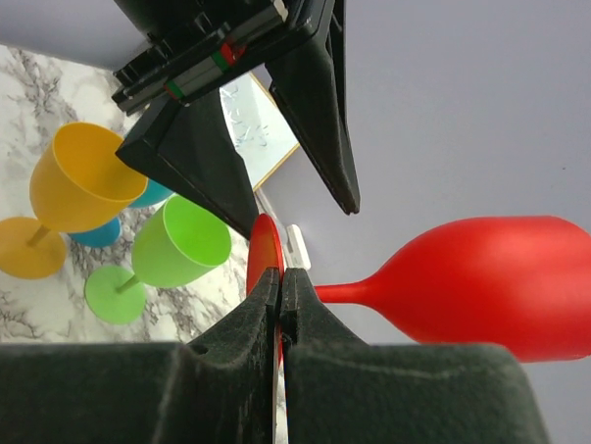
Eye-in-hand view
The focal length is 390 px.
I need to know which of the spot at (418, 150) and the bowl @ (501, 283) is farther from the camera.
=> The spot at (418, 150) is further.
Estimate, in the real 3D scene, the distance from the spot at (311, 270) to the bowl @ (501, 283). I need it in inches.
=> Approximately 26.0 inches.
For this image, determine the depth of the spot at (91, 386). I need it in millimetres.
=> Around 32 millimetres.
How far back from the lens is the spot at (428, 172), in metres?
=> The depth is 0.684 metres.
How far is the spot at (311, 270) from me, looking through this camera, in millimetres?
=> It's about 823 millimetres away.
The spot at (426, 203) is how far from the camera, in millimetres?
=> That's 692 millimetres.
